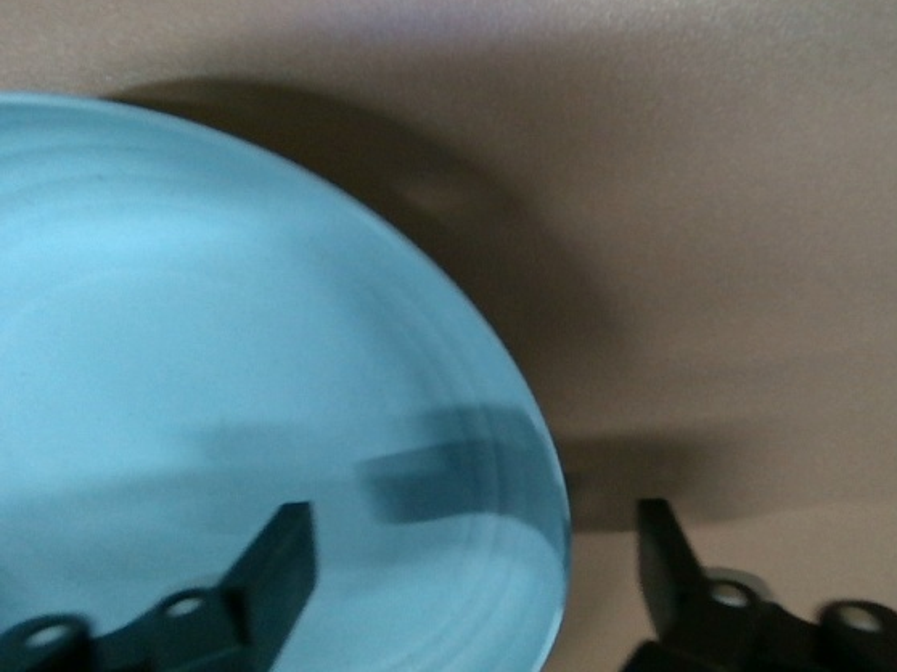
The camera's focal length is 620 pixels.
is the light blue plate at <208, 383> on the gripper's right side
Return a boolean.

False

